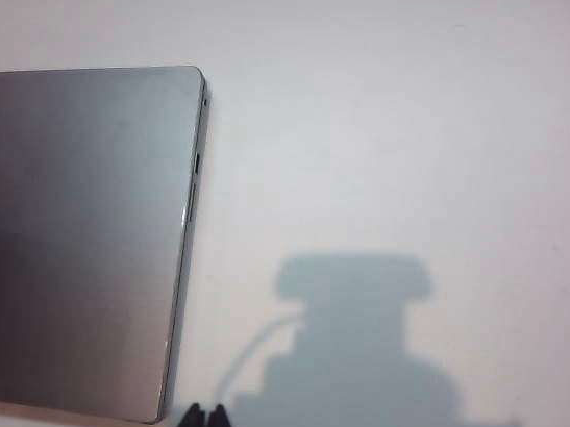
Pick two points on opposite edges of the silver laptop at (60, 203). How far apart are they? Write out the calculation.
Real size ~ 22.7 cm
Endpoints: (60, 71), (60, 408)
Size in the image = 408 - 71 = 337 px
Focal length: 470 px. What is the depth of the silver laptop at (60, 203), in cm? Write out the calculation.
Distance = focal length * real size / size in the image = 470 * 22.7 / 337 = 31.7 cm
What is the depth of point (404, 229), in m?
0.28
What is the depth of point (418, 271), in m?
0.28
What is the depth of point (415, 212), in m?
0.29
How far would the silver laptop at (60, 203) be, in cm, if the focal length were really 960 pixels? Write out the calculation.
Distance = focal length * real size / size in the image = 960 * 22.7 / 337 = 64.7 cm
